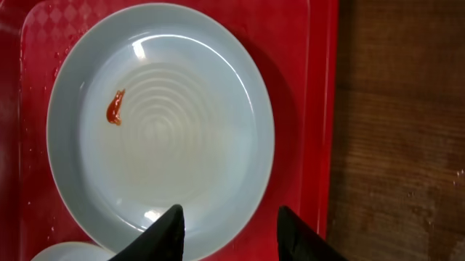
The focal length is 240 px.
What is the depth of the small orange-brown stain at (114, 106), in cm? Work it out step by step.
Actual size ≈ 2.7 cm
Opposite edges: (113, 123), (116, 92)
Size in the image = √((116 - 113)² + (123 - 92)²) = 31 px
Distance from the camera = focal length · actual size / size in the image = 240 · 2.7 / 31 = 20.9 cm
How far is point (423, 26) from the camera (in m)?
0.135
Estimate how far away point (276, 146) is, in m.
0.159
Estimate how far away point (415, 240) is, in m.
0.138
